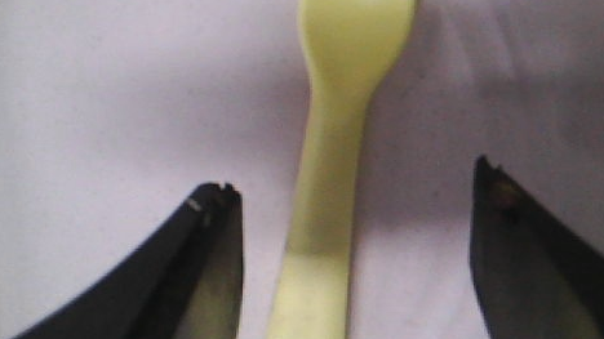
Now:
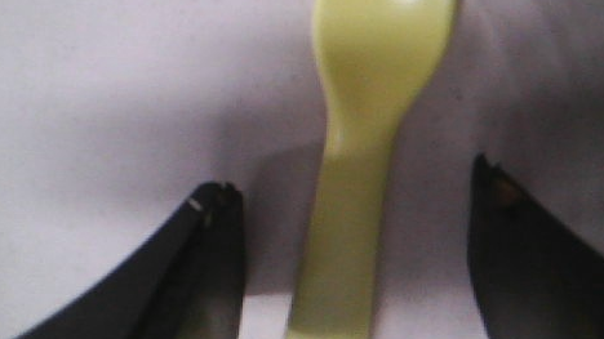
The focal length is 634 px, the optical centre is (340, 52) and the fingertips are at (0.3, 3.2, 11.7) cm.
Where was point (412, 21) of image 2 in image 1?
[381, 12]
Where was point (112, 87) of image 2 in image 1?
[134, 70]
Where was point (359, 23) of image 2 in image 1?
[336, 13]
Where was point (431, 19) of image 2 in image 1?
[397, 10]
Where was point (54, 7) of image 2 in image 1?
[85, 4]
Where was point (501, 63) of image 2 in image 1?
[455, 47]
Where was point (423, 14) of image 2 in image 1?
[390, 6]
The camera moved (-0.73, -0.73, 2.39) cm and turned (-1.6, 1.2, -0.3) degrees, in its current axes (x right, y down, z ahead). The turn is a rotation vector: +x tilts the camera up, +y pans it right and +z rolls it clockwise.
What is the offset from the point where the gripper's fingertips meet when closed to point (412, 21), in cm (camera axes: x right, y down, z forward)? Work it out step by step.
Match in image 1: (381, 12)
Lens distortion: small
Corrected for the turn = (381, 12) rotated by (1.6, -1.2, 0.3) degrees = (368, -6)
Disparity in x = 368 - 412 = -44 px
Pixels from centre = 368 - 340 = 28 px
Depth = (focal length * move right - pixels from centre * move ahead) / disparity = (634 * (-0.73) - 28 * 2.39) / (-44) = (-462.82 - 66.92) / (-44) = -529.74 / (-44) = 12.0 cm
Right of the camera = (x - centre x) * depth / focal length = (412 - 340) * 12.0 / 634 = 1.4 cm
Down from the camera = (y - centre y) * depth / focal length = (21 - 52) * 12.0 / 634 = -0.6 cm
From the fingertips = (right, down, depth) - fingertips = (1.4, -0.6, 12.0) - (0.3, 3.2, 11.7) = (1.1, -3.8, 0.3) cm
Between the fingers? no
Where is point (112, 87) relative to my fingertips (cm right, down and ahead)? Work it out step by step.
Match in image 1: (134, 70)
Lens distortion: small
Corrected for the turn = (134, 70) rotated by (1.6, -1.2, 0.3) degrees = (119, 51)
Disparity in y = 51 - 87 = -36 px
Pixels from centre = 51 - 52 = -1 px
Depth = (focal length * move down - pixels from centre * move ahead) / disparity = (634 * (-0.73) - (-1) * 2.39) / (-36) = (-462.82 - (-2.39)) / (-36) = -460.43 / (-36) = 12.8 cm
Right of the camera = (x - centre x) * depth / focal length = (112 - 340) * 12.8 / 634 = -4.6 cm
Down from the camera = (y - centre y) * depth / focal length = (87 - 52) * 12.8 / 634 = 0.7 cm
From the fingertips = (right, down, depth) - fingertips = (-4.6, 0.7, 12.8) - (0.3, 3.2, 11.7) = (-4.9, -2.5, 1.1) cm
Between the fingers? no
